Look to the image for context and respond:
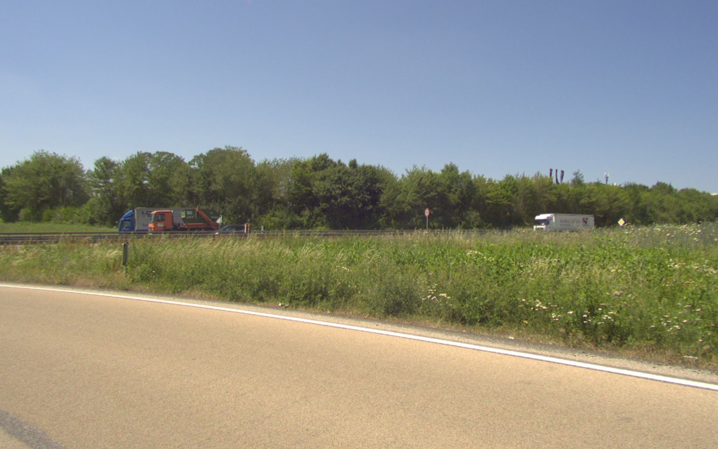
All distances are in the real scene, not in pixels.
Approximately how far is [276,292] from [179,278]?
8.14ft

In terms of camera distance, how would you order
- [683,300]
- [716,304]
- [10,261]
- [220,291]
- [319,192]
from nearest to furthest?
[716,304], [683,300], [220,291], [10,261], [319,192]

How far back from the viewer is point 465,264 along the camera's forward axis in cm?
921

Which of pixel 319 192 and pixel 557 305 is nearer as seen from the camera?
pixel 557 305

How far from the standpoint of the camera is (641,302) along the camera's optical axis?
554 cm

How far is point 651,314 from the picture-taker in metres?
5.69

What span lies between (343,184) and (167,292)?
6978cm

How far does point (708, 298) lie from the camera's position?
240 inches

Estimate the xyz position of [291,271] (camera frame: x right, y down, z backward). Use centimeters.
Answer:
(-140, 93, -963)

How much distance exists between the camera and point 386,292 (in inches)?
290

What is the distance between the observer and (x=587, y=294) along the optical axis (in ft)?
19.1

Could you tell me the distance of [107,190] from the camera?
257 ft

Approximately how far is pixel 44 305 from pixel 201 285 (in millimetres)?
2800

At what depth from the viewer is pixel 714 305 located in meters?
5.88

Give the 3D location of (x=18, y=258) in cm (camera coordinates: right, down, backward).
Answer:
(-1199, 117, -1619)

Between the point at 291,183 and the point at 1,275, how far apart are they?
218 ft

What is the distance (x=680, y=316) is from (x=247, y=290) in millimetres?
6638

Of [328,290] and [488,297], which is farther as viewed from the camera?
[328,290]

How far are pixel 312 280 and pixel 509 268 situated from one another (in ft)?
11.9

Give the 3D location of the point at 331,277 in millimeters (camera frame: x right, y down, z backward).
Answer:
(-473, 882, -8068)

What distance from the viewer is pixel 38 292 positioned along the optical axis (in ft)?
32.4

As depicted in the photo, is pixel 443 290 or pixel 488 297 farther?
pixel 443 290

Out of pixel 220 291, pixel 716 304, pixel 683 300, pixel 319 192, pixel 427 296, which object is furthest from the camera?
pixel 319 192
